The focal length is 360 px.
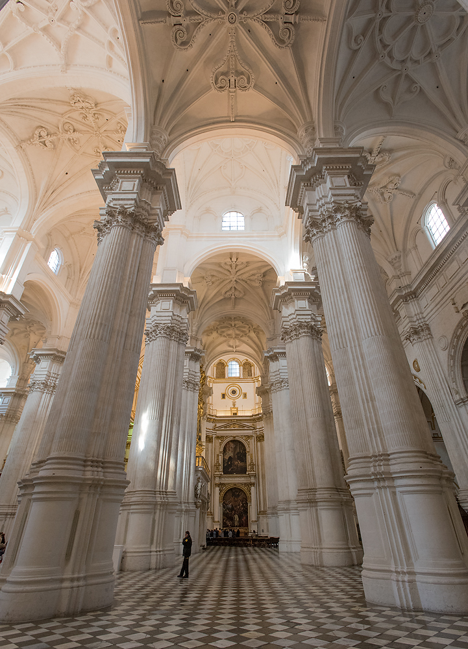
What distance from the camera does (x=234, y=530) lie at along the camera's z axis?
30.9 metres

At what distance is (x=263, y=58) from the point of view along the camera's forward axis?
10.8 metres

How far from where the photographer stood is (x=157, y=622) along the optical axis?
4414 mm

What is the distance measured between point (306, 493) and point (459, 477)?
21.5 ft

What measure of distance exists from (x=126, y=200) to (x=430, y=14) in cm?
1031

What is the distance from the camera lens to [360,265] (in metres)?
7.61

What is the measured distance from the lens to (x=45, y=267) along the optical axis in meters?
17.4

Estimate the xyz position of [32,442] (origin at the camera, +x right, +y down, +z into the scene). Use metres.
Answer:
(-9.65, 5.66, 17.02)

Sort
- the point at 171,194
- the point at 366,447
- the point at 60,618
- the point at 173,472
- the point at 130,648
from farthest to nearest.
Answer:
the point at 173,472 > the point at 171,194 > the point at 366,447 > the point at 60,618 > the point at 130,648

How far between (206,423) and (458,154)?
29.4 metres

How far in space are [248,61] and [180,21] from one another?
7.37 ft

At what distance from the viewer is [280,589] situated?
261 inches

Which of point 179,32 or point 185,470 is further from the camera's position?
point 185,470

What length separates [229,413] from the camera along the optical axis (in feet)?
121

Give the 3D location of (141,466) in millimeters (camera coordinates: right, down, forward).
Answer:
(-2903, 4488, 11211)

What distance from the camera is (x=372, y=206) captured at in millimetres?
17406

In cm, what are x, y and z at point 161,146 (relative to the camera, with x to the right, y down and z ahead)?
(-212, -520, 1039)

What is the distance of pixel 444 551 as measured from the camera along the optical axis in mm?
5047

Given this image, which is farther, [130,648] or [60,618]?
[60,618]

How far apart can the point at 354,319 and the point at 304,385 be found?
18.7ft

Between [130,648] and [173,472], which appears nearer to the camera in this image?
[130,648]

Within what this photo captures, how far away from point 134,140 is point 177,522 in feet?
46.7

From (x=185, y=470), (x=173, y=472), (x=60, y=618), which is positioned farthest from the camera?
(x=185, y=470)
